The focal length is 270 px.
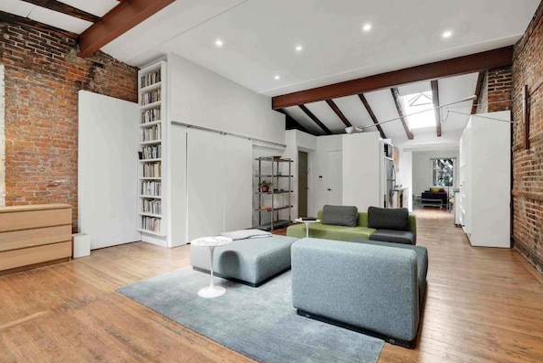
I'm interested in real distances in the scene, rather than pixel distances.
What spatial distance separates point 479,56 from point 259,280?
210 inches

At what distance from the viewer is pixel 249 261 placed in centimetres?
304

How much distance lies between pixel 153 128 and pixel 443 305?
5.15m

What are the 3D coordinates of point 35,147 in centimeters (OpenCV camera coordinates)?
(-369, -53, 426)

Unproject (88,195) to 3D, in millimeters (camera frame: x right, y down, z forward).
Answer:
(-3118, 233, 4644)

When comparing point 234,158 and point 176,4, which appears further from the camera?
point 234,158

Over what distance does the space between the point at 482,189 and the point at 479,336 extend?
12.1 feet

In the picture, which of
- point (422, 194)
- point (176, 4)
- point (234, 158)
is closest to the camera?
point (176, 4)

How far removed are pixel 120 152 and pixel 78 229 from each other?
1.51m

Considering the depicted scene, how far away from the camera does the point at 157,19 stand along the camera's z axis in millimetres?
3957

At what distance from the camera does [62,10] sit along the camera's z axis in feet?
12.8

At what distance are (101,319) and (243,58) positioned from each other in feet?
14.9

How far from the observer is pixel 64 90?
4589mm

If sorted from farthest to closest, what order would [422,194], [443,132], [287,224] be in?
1. [422,194]
2. [443,132]
3. [287,224]

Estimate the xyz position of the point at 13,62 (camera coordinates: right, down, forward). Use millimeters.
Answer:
(-3843, -1766, 4061)

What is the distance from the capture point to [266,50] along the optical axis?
4.80m

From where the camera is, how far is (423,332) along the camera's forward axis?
218 centimetres

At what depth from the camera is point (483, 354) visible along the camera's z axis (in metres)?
1.88

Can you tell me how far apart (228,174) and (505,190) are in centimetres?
517

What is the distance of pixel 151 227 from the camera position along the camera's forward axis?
16.8 feet

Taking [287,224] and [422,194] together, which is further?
[422,194]

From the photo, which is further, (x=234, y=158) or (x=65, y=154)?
(x=234, y=158)

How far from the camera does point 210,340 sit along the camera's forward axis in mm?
2054
